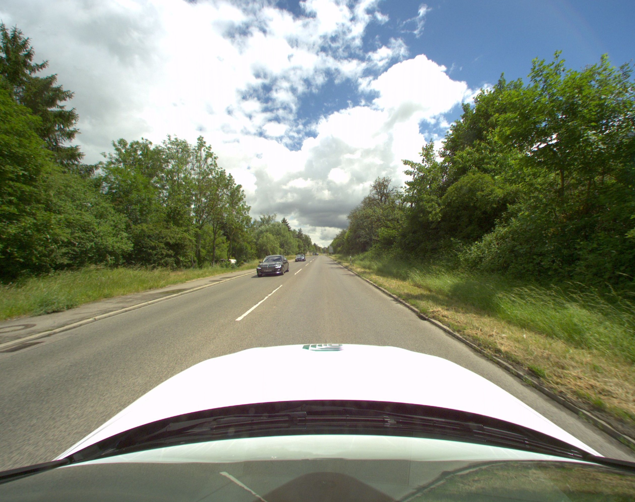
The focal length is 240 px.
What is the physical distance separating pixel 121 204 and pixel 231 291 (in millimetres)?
13170

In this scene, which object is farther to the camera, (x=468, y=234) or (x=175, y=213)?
(x=175, y=213)

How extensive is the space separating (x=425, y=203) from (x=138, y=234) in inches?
743

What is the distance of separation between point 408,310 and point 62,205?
16223mm

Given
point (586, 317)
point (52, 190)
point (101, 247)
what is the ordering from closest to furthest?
1. point (586, 317)
2. point (52, 190)
3. point (101, 247)

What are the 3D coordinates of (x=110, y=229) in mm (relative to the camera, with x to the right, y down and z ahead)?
(-11612, -1169, 13817)

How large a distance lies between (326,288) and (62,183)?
512 inches

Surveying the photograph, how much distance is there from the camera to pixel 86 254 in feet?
46.8

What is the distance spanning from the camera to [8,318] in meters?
6.60

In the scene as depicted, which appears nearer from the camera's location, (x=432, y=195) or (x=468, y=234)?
(x=468, y=234)

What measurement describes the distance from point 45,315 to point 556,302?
43.1ft

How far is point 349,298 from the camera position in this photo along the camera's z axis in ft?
27.0

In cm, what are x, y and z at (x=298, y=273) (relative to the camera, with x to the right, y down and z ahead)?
(-137, 168, 1820)

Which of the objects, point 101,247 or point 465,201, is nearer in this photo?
point 465,201

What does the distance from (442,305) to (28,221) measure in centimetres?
1453

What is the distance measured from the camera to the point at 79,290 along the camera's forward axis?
8653 millimetres

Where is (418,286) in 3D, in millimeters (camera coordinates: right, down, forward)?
(4395, 1517, 10614)

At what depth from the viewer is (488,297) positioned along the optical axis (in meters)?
6.19

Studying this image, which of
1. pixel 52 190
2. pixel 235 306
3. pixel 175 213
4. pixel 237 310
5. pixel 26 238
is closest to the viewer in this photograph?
pixel 237 310

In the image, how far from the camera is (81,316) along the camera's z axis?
23.0 feet

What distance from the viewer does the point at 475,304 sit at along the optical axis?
6.76m

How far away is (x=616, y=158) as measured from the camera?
21.1 ft

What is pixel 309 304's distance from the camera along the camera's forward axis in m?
7.33
